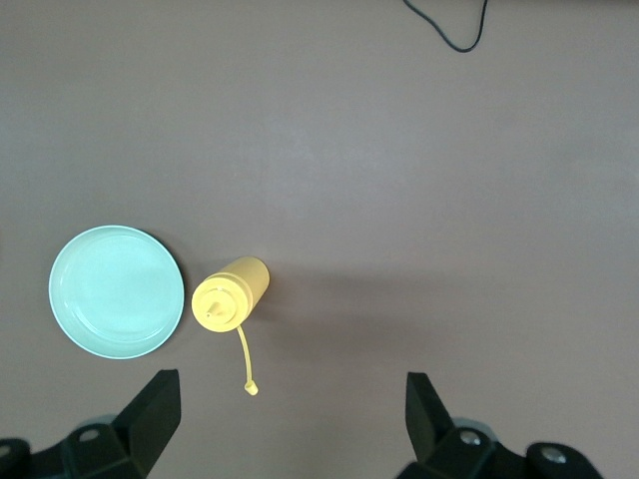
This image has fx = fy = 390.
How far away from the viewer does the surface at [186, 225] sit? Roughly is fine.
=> Roughly 57 cm.
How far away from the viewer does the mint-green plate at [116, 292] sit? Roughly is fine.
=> Roughly 58 cm.
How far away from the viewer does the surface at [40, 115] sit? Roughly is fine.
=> Roughly 56 cm.
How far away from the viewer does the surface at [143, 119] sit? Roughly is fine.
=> Roughly 56 cm.
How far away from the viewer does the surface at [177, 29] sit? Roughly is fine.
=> Roughly 55 cm.
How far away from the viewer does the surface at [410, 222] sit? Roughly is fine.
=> Roughly 57 cm.
